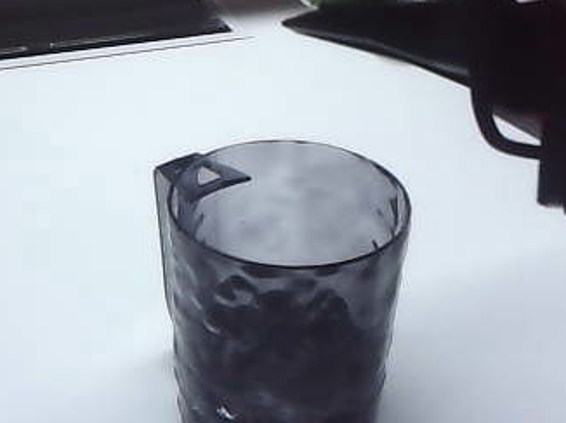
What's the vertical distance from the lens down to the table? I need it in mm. 231 millimetres
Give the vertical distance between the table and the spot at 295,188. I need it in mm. 79 millimetres
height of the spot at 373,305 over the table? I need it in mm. 77 millimetres
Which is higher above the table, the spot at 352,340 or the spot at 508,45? the spot at 508,45
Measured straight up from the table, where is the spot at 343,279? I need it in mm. 92 millimetres
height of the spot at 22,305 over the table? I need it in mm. 0 millimetres
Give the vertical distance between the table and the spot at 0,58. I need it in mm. 0 millimetres
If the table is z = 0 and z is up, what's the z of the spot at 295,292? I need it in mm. 89 millimetres
